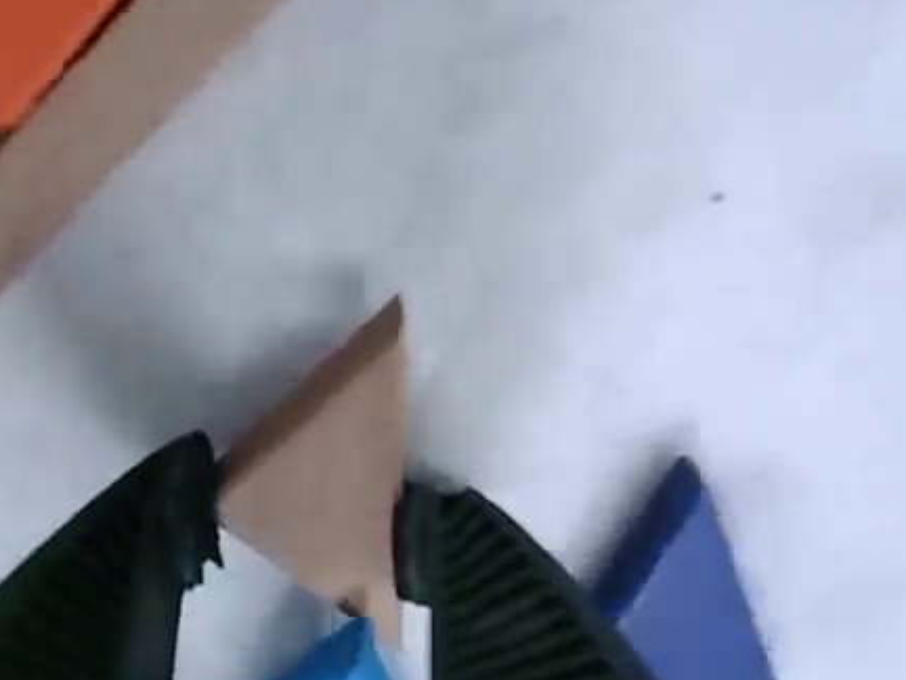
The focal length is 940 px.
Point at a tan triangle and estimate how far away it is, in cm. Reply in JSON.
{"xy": [330, 414], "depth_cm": 10.4}
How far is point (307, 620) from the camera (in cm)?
12.9
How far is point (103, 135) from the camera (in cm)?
9.3
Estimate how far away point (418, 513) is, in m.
0.110
